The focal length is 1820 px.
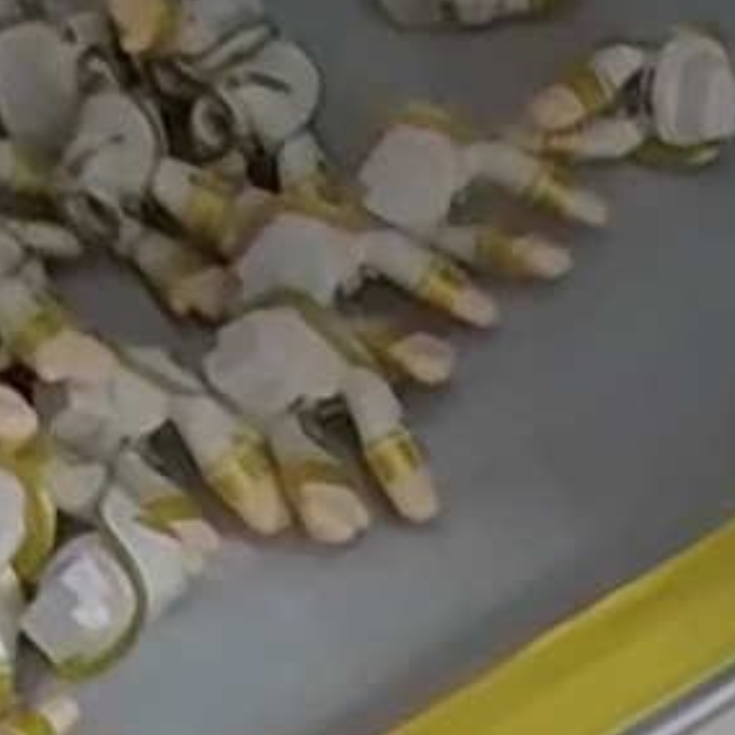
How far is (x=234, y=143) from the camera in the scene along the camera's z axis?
0.250 m

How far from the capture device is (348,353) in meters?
0.224

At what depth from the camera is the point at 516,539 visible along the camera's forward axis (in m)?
0.225

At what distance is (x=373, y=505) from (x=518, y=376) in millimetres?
25

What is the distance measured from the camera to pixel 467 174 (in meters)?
0.241

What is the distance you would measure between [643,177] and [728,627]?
79 mm

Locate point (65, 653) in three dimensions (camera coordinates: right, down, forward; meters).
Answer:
(-0.033, 0.032, 0.207)

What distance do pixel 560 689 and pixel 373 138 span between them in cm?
8.4

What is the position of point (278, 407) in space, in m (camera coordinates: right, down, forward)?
(-0.011, 0.005, 0.223)

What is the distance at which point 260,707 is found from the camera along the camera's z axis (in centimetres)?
21.5

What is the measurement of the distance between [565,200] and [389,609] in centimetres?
5.9

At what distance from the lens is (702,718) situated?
0.188 meters

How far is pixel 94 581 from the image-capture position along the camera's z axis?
204mm

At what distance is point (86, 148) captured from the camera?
0.798ft

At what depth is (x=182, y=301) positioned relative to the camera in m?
0.242

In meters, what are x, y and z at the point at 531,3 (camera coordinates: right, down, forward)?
(0.024, -0.054, 0.270)
